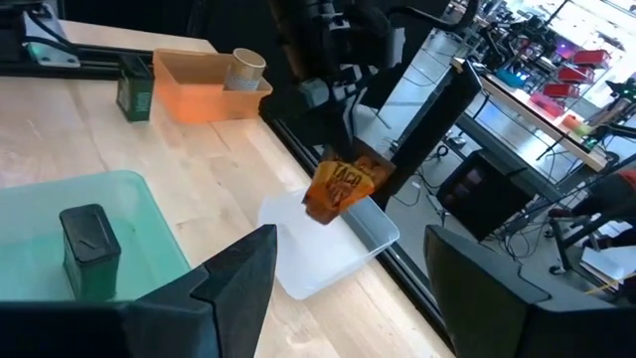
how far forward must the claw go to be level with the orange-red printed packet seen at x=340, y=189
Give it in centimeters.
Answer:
Measured along the approach axis, the fingertips are short of the orange-red printed packet seen at x=340, y=189 by 24.2 centimetres.
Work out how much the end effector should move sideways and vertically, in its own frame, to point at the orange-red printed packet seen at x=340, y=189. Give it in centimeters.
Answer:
To line the gripper up with the orange-red printed packet seen at x=340, y=189 in its own frame, it should move 1.2 centimetres to the right and 8.2 centimetres down.
